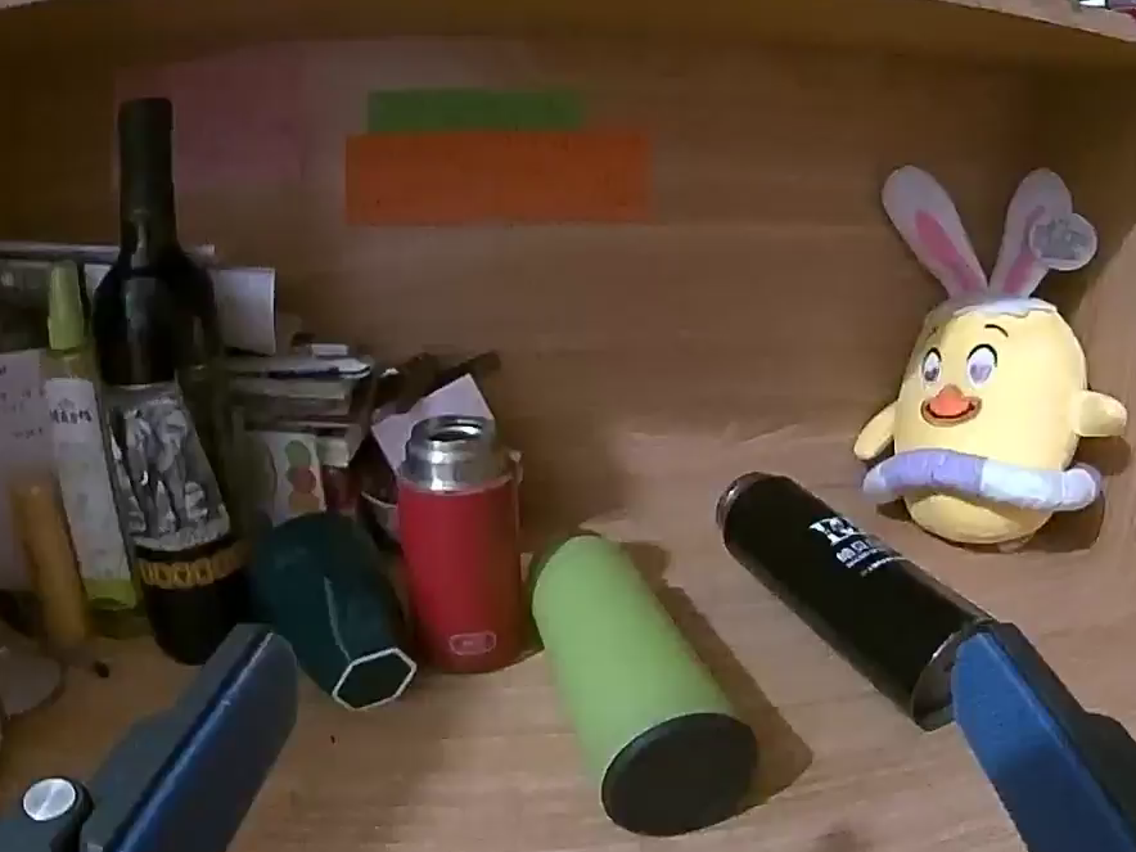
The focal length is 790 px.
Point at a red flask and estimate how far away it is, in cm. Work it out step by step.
Pixel: (458, 554)
Edges: (399, 546), (519, 540)
Apparent size = sqrt((519 - 399)**2 + (546 - 540)**2) = 120 px
True size ~ 6.0 cm
Distance from the camera = focal length * true size / apparent size = 790 * 6.0 / 120 = 39.5 cm
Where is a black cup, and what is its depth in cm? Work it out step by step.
Pixel: (841, 593)
Edges: (813, 633), (888, 546)
Apparent size = sqrt((888 - 813)**2 + (633 - 546)**2) = 115 px
True size ~ 6.1 cm
Distance from the camera = focal length * true size / apparent size = 790 * 6.1 / 115 = 41.9 cm
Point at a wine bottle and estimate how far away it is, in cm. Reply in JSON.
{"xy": [159, 400], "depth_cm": 32.8}
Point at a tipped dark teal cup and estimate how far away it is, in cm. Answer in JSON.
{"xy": [339, 612], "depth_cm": 35.2}
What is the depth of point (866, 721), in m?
0.361
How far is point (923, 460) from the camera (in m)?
0.494
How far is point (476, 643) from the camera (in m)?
0.388
